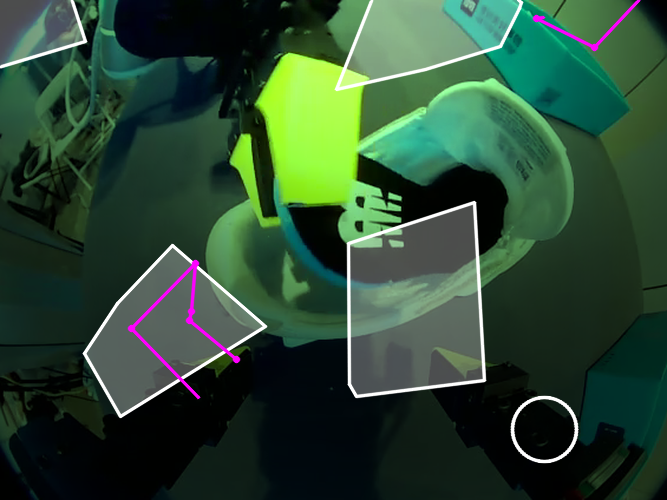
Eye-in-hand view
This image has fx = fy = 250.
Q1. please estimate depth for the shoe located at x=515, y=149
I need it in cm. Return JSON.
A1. {"result_cm": 7.1}

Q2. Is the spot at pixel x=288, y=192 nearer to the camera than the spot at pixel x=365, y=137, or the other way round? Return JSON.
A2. {"result": "spot at pixel x=288, y=192"}

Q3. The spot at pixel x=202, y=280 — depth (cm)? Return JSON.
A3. {"result_cm": 19.5}

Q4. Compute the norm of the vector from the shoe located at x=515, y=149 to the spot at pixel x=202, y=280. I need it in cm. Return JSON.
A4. {"result_cm": 23.1}

